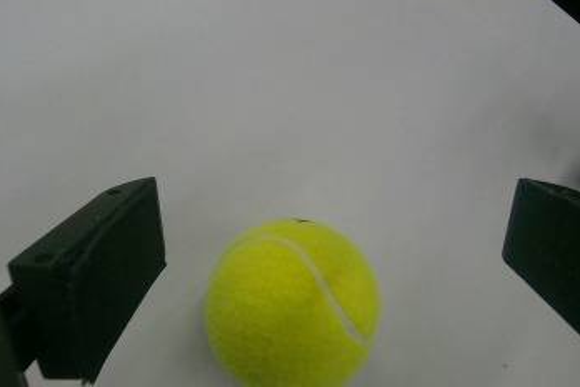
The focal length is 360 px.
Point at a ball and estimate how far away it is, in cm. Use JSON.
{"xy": [292, 304], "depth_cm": 11.3}
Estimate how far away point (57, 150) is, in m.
0.175
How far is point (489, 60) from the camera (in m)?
0.301
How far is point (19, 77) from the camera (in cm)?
18.4
